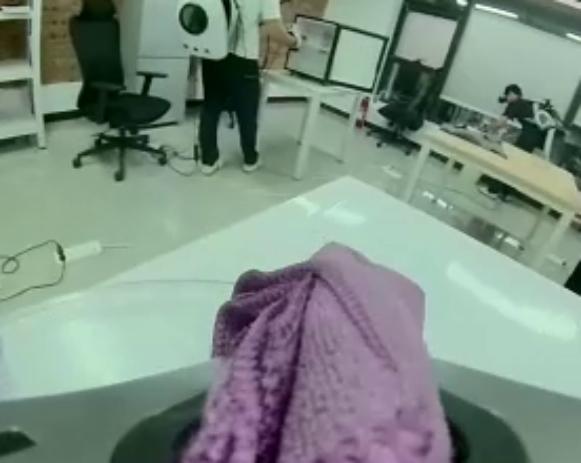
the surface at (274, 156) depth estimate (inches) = 113.1
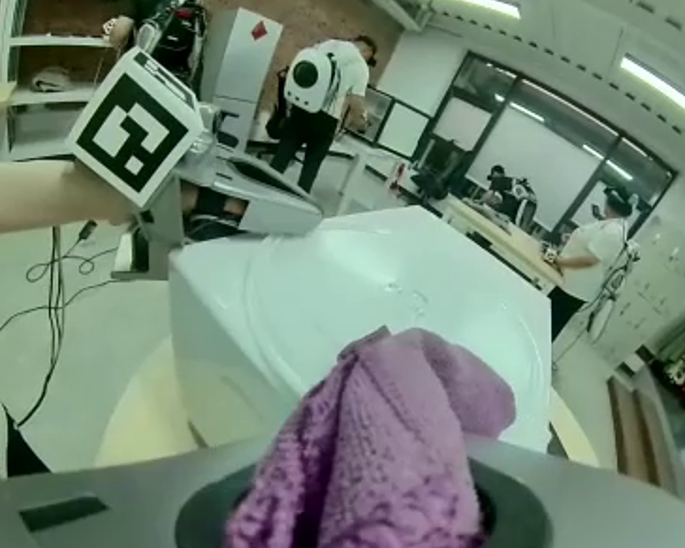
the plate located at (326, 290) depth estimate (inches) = 8.9
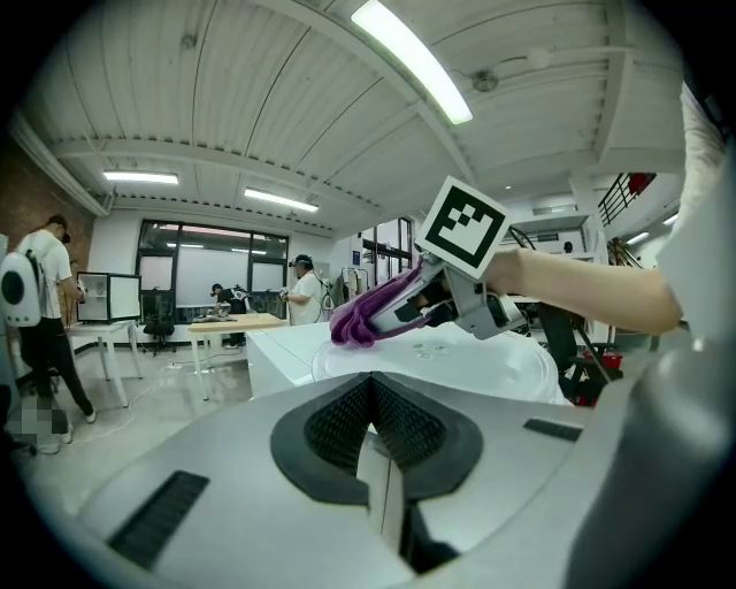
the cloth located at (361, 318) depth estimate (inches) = 8.7
